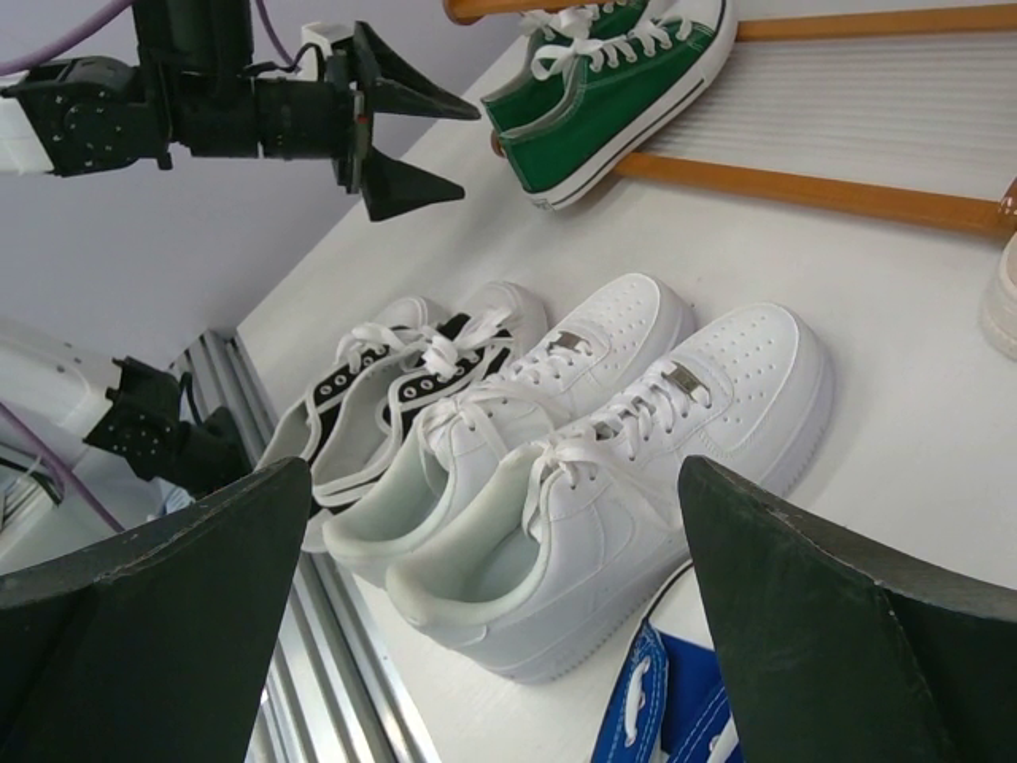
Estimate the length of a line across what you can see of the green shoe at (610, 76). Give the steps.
True span ~ 9.9 cm
Endpoints: (580, 40), (655, 129)
Apparent span = sqrt((655 - 580)**2 + (129 - 40)**2) = 116 px
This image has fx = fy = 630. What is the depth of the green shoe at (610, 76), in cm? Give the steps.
Distance = focal length * true span / apparent span = 630 * 9.9 / 116 = 53.8 cm
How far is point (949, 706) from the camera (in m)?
0.061
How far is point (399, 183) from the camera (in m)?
0.504
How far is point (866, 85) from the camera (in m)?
0.476
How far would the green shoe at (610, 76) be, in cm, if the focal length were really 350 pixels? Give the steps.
Distance = focal length * true span / apparent span = 350 * 9.9 / 116 = 29.9 cm
